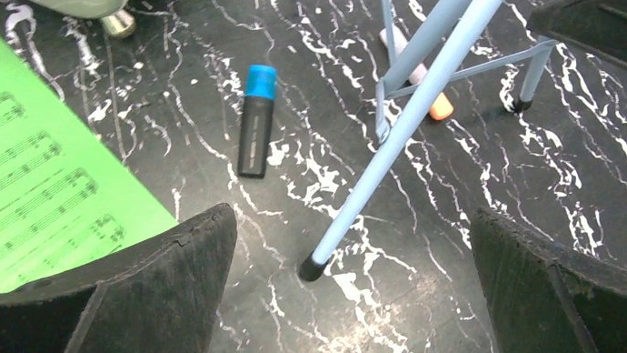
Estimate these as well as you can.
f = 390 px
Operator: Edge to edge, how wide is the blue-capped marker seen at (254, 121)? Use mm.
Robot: 27 millimetres
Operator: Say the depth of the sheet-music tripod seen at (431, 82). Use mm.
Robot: 221 millimetres
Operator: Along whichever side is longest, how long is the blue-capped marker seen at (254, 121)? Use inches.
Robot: 4.2 inches
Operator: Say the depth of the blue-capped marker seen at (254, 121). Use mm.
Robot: 355 millimetres
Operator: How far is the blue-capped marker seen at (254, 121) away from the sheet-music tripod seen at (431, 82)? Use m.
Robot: 0.189 metres
